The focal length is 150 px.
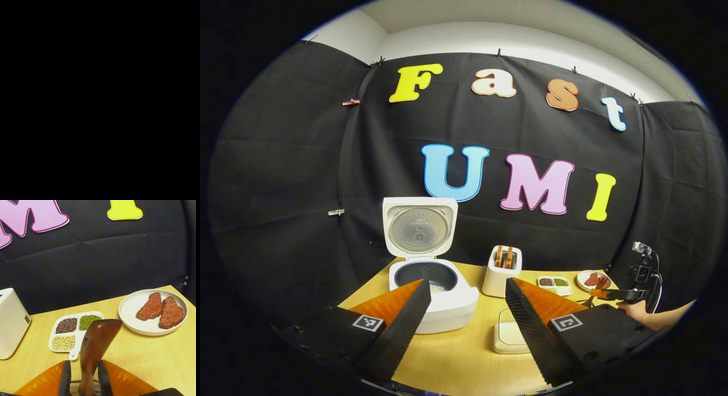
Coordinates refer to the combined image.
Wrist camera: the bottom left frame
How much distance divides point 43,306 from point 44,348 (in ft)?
1.063

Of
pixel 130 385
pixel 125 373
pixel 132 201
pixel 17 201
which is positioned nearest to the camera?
pixel 130 385

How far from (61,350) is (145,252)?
54.5cm

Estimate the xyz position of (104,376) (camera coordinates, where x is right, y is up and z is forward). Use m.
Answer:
(0.008, -0.075, 0.104)

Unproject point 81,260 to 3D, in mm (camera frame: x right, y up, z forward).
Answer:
(-63, 171, 559)

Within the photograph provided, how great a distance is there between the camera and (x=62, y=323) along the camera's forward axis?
1.413ft

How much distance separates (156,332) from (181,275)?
53.9 cm

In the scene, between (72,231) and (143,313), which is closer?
(143,313)

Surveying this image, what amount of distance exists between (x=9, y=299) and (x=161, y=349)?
1.467 feet

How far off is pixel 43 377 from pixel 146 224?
65.7 cm

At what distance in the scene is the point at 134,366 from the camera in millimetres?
259

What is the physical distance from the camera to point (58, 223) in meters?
0.463

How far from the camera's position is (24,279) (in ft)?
1.819

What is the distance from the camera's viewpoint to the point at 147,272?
63.5 cm

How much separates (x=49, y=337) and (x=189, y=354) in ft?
1.254

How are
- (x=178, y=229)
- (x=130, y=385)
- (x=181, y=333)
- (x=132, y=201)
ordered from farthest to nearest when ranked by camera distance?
(x=178, y=229) → (x=132, y=201) → (x=181, y=333) → (x=130, y=385)

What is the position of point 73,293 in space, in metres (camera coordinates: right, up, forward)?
(-0.109, 0.024, 0.628)

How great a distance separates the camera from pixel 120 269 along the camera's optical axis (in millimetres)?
604

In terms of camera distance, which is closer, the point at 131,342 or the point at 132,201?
the point at 131,342

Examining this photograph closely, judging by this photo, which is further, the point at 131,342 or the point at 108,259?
the point at 108,259

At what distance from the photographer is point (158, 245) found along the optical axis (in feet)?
1.874

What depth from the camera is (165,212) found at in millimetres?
489

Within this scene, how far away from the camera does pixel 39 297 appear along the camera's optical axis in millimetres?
612
